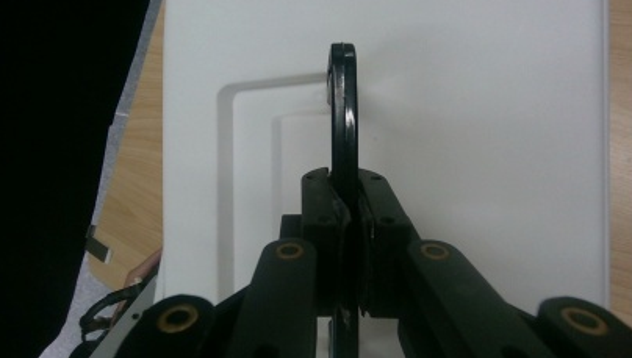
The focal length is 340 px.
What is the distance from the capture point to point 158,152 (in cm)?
42.2

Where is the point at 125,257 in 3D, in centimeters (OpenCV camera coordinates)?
(-24.2, 10.0, 42.9)

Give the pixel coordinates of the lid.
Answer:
(481,107)

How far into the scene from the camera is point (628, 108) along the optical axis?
9.50 inches

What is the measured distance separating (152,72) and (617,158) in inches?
19.19

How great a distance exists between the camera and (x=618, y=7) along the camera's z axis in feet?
0.82

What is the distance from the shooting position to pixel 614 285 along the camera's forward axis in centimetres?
23.6

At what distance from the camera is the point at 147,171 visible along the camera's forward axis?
0.43m

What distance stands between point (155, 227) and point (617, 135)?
1.488ft

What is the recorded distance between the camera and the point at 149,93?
0.44 metres

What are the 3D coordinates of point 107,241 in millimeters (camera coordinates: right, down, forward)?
(-277, 83, 446)

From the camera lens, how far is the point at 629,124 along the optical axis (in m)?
0.24

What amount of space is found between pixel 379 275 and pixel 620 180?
0.845ft

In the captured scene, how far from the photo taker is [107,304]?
0.26 meters
